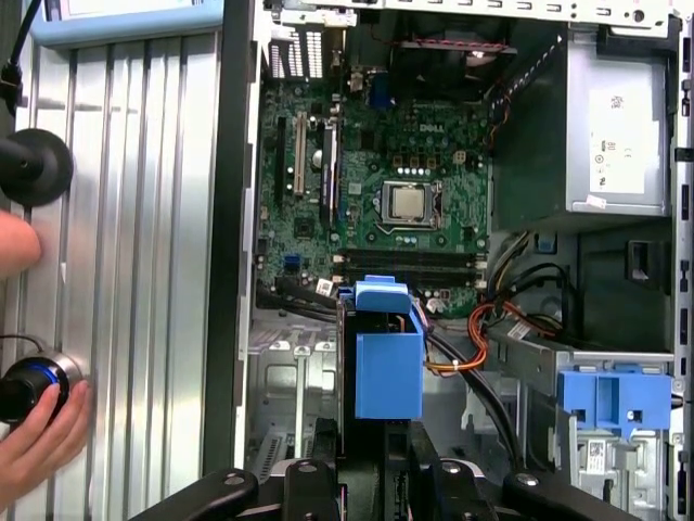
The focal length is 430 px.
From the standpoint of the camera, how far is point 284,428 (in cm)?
45.6

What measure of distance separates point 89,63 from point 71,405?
0.36 metres

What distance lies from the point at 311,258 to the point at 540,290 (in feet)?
0.83

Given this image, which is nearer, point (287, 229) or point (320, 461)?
point (320, 461)

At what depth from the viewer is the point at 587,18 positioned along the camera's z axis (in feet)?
1.02

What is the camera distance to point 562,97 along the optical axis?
0.33 metres

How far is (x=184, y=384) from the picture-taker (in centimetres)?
45.7

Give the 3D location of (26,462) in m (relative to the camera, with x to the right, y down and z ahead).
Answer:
(-0.298, 0.183, 0.395)

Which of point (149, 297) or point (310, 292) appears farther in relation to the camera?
point (149, 297)

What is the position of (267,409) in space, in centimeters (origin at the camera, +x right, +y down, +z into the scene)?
(-8.5, 15.3, 45.5)

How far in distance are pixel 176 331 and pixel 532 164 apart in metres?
0.39

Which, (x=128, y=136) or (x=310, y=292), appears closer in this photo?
(x=310, y=292)

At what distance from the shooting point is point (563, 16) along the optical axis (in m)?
0.31

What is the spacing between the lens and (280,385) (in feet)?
1.50

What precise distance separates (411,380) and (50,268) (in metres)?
0.48

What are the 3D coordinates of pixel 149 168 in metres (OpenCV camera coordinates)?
(-0.216, -0.105, 0.464)

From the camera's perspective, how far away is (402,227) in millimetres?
453

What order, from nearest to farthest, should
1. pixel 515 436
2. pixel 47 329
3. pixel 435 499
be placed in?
pixel 435 499, pixel 515 436, pixel 47 329

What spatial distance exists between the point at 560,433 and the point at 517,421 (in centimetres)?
7.2

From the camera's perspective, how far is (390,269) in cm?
45.1

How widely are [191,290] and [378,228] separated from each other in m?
0.21

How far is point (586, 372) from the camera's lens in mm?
309

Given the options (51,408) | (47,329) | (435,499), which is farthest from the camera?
(47,329)
